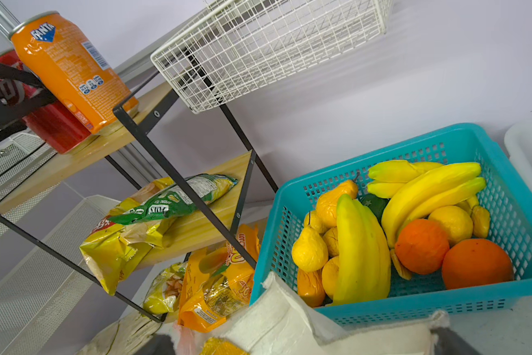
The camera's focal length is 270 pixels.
### Would packing the orange toy fruit seen at (476, 263) away shrink the tally of items right of the gripper in the camera's view?
yes

### The teal basket seen at (460, 143) never gets reached by a sideways scan starting at the image centre if the scan goes which way, right or left?
left

